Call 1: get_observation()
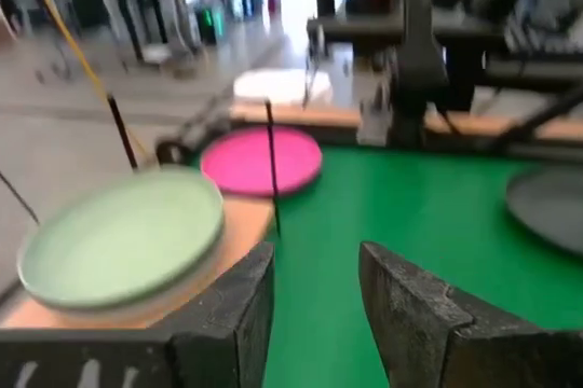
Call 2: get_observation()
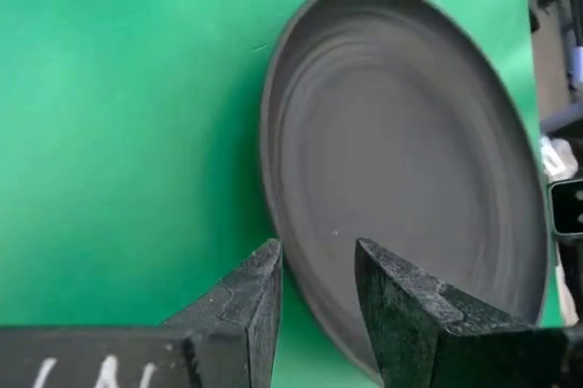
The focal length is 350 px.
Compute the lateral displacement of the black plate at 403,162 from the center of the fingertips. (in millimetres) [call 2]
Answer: It's 50 mm right.
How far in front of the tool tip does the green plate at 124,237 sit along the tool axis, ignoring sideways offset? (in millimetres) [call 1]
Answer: 228 mm more.
